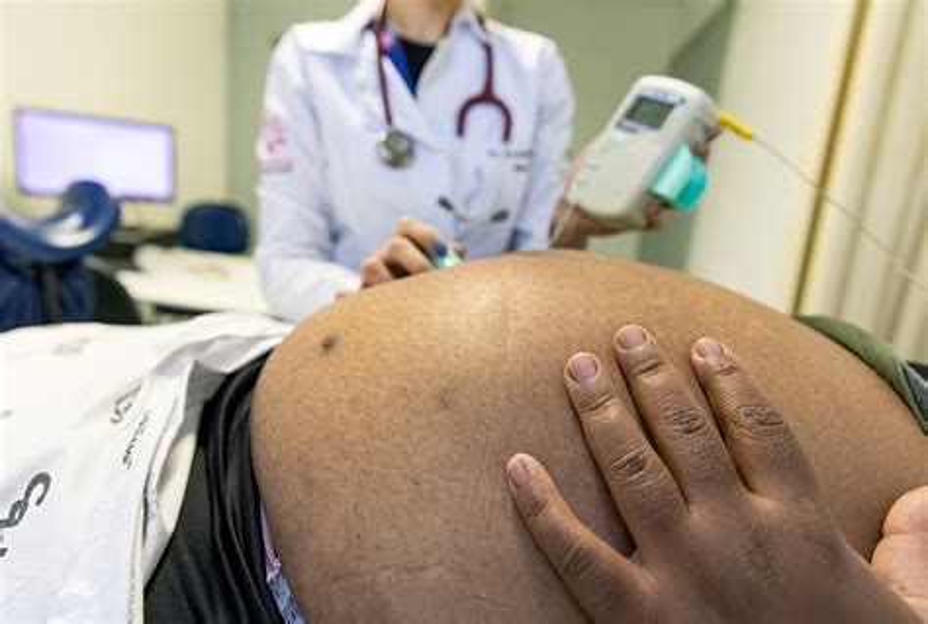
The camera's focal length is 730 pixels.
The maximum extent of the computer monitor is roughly 0.42 m.
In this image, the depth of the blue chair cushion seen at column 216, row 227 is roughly 2.30 m.
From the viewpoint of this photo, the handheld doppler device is 0.71 m away.
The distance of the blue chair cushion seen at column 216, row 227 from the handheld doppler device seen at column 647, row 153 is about 1.87 m.
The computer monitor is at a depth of 1.92 m.
